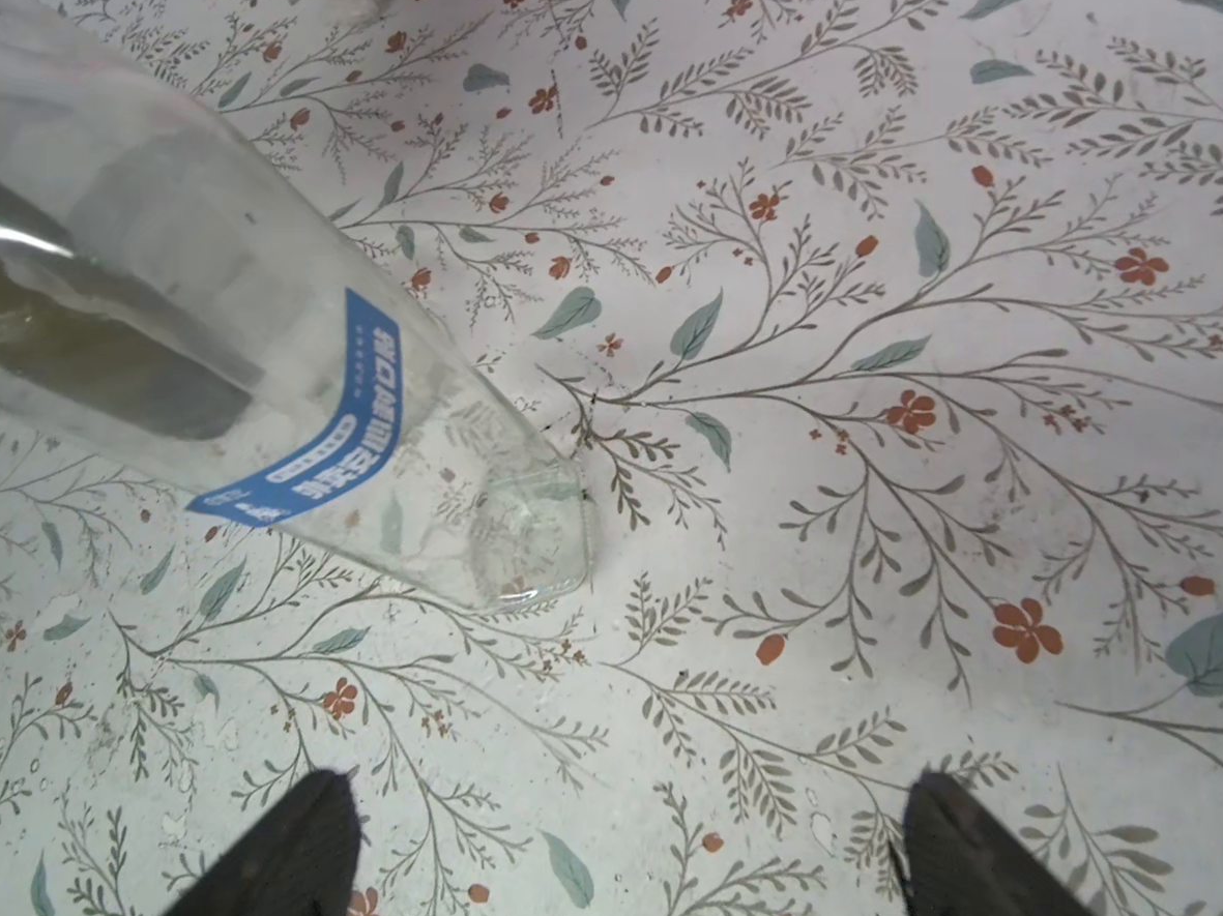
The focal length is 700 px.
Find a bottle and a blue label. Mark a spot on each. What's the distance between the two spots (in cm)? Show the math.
Bottle: pixel (109, 271), depth ≈ 12.0 cm
Blue label: pixel (343, 456), depth ≈ 16.4 cm
Difference in the image plane ≈ 3.9 cm
Depth difference = 16.4 - 12.0 = 4.4 cm
Straight-line distance = sqrt(difference in the image plane^2 + depth difference^2) = sqrt(3.9^2 + 4.4^2) = 5.9 cm
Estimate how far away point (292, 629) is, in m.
0.311
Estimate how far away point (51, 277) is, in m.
0.116
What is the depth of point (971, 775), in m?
0.214
